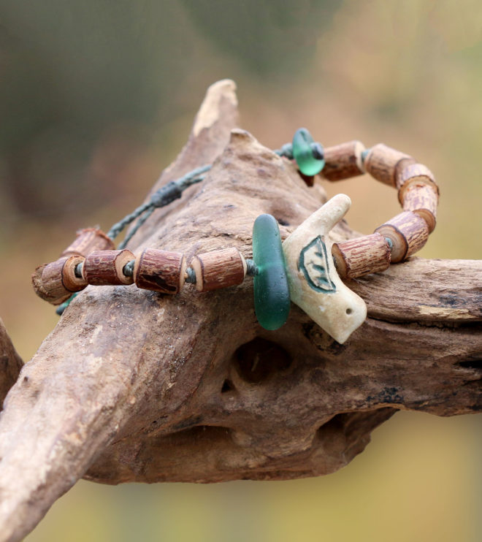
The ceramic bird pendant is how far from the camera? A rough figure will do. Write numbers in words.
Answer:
eighteen centimetres
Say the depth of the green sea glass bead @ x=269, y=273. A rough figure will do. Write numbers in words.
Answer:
eighteen centimetres
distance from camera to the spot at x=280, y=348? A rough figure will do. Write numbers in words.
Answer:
twenty centimetres
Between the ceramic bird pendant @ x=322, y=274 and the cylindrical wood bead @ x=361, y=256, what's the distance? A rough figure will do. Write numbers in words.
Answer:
one centimetre
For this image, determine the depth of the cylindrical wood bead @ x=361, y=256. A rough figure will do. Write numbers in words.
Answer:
nineteen centimetres
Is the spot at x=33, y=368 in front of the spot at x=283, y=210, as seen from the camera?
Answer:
yes
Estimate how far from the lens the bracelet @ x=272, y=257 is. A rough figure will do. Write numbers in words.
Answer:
eighteen centimetres
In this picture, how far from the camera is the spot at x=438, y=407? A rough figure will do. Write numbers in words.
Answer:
twenty centimetres
